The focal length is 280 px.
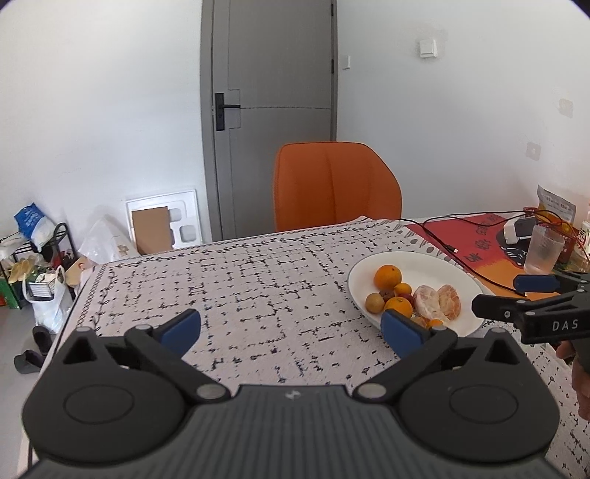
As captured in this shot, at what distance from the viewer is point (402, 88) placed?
1.069 metres

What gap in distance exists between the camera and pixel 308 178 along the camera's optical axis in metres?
0.813

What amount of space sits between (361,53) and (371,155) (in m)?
0.878

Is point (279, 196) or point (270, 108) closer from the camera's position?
point (279, 196)

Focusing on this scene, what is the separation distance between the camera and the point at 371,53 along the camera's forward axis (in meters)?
1.181

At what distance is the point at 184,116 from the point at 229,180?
49.4cm

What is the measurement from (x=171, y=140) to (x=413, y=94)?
131.8 cm

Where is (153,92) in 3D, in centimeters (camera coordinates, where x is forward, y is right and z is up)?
(125.8, -80.8, 89.4)

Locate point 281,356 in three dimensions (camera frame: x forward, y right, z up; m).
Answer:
(0.290, -0.013, -0.121)

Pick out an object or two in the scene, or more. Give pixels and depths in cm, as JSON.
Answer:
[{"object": "plate", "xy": [424, 262], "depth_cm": 41.5}, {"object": "grey black-flecked woven tablecloth", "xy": [236, 280], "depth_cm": 41.6}]

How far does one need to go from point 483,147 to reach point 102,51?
1978mm

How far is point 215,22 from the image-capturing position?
3.838ft

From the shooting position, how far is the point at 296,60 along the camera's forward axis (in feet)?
4.718

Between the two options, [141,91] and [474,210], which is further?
[141,91]

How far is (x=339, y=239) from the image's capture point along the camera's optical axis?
542 mm

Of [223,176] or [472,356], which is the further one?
[223,176]

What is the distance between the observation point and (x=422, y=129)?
1.037 m

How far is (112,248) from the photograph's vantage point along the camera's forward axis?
1.290 m
